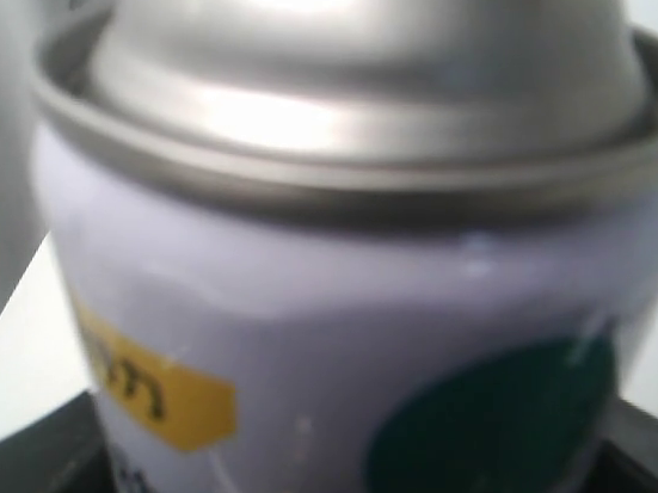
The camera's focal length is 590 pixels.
(1) Estimate depth: the point at column 65, row 361. Report lengths in inches. Tell me briefly.
Solution: Depth: 17 in.
(2) what is distance between the point at column 5, row 10 and the point at column 12, row 390
Report lengths in inches. Answer in a sentence.
Solution: It comes to 14 in.
(3) From this vantage point, how far off is the point at column 31, row 379? Report lengths in inches. Tell me briefly.
Solution: 18 in, roughly.
(4) Let me check the distance from the point at column 29, row 394 to the point at column 19, row 16. Report lengths in inches. Tell me briefly.
Solution: ~15 in
(5) Work out how far the point at column 29, row 394 is from the camera's viewpoint. Report lengths in inches. Tell me briefly.
Solution: Maybe 18 in.
(6) Need the closer of the point at column 5, row 10 and the point at column 12, row 390 to the camera. Answer in a sentence.
Solution: The point at column 12, row 390 sits closer.
(7) depth from camera for the point at column 19, row 16
Report lengths in inches. Answer in a sentence.
Solution: It's about 23 in away.
